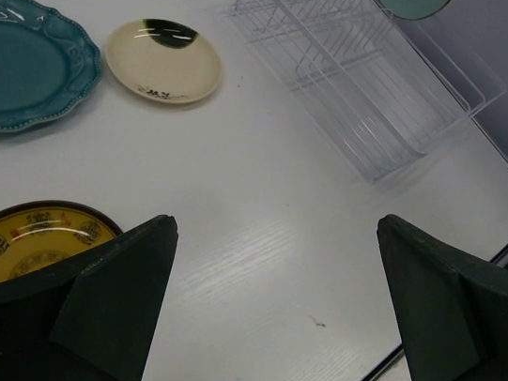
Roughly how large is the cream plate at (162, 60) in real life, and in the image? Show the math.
Physical size ≈ 15.3 cm
Edge pixels: (107, 42), (220, 80)
Apparent size = sqrt((220 - 107)^2 + (80 - 42)^2) = 119 px
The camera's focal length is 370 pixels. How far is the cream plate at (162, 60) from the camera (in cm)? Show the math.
Depth = focal length * physical size / apparent size = 370 * 15.3 / 119 = 47.6 cm
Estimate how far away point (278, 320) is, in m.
0.392
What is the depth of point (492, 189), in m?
0.649
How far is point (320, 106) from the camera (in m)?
0.582
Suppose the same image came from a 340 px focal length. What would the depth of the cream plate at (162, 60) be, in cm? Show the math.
Depth = focal length * physical size / apparent size = 340 * 15.3 / 119 = 43.7 cm
